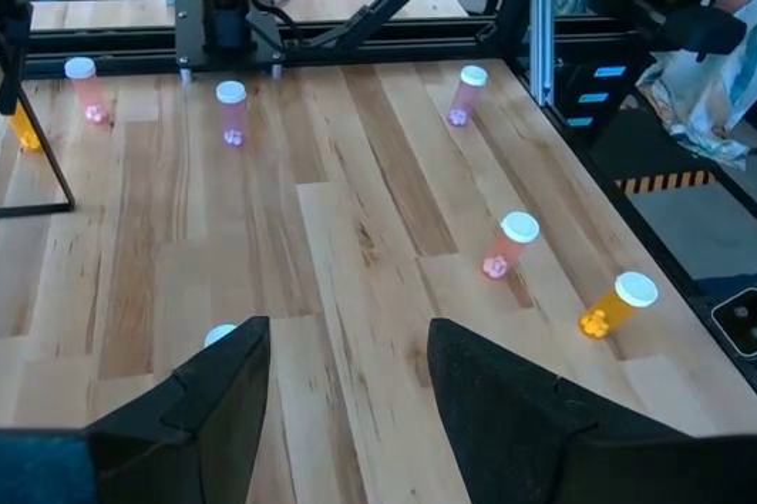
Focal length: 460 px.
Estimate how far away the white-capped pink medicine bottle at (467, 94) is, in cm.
48.2
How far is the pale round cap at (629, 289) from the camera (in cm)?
32.5
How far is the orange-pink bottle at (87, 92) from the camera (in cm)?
44.0
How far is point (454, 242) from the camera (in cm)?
42.2
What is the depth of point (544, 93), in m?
0.56
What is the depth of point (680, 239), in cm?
165.3
